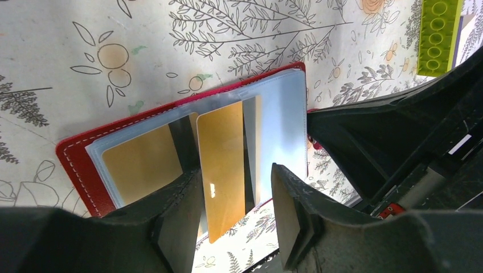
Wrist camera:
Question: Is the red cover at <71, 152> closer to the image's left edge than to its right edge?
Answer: yes

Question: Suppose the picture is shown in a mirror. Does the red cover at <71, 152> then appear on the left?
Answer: no

